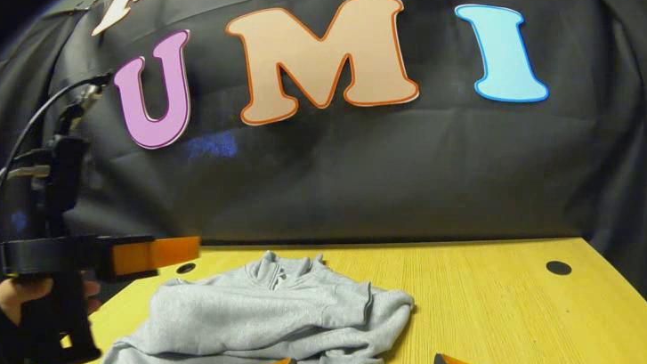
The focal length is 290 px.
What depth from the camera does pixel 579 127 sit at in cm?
44.5

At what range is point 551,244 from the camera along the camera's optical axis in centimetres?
49.6

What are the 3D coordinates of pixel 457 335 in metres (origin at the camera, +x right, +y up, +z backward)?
(0.182, -0.230, -0.305)

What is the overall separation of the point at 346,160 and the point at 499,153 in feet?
1.059

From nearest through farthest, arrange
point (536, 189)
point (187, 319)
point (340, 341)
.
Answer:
1. point (340, 341)
2. point (187, 319)
3. point (536, 189)

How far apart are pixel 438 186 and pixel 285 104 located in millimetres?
378

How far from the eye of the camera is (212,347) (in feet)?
1.067

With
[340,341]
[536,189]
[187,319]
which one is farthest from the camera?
[536,189]

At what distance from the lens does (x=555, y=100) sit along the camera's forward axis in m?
0.454

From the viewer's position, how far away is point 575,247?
456 mm

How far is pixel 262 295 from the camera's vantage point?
41.4 cm

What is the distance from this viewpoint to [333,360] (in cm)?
27.5

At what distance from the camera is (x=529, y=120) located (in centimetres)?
47.9

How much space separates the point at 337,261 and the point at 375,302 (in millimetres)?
231

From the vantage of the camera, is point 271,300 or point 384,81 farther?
point 384,81

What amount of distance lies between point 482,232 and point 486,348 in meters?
0.353

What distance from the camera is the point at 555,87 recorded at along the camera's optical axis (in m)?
0.451

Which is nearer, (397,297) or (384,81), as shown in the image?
(397,297)

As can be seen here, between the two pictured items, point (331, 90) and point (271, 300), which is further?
point (331, 90)

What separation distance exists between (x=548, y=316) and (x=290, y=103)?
0.654m

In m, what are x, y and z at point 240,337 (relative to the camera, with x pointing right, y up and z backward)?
(-0.125, -0.237, -0.333)

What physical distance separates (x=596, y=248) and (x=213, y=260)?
105.6 cm

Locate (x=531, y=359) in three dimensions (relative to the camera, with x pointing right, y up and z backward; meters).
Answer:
(0.259, -0.237, -0.218)
